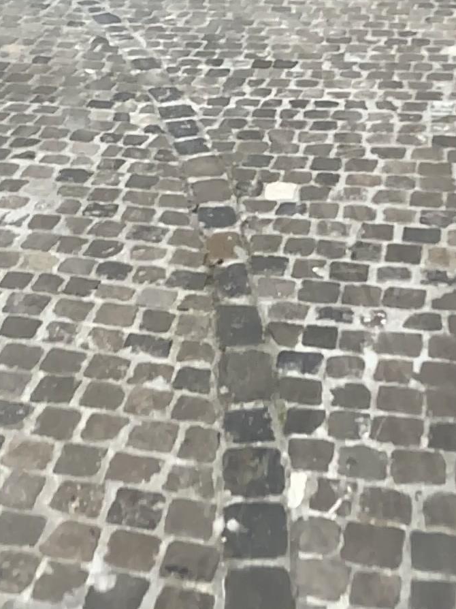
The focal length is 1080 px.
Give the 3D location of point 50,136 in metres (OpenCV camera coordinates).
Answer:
(-0.59, -0.56, 3.56)

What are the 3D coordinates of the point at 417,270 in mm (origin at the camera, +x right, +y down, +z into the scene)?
(485, -90, 2791)

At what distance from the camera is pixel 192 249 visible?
2.92 metres

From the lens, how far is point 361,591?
191 cm

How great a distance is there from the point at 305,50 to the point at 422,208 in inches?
56.0

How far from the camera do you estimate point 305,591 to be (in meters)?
1.92

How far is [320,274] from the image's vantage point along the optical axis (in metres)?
2.79

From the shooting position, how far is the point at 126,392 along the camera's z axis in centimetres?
240

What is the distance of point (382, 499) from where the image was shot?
6.88 ft

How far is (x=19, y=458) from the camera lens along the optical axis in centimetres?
221

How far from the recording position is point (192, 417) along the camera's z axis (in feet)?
7.63

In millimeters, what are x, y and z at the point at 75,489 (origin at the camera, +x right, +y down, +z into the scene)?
(-297, 357, 2139)

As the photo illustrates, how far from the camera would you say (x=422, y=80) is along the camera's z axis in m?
3.92
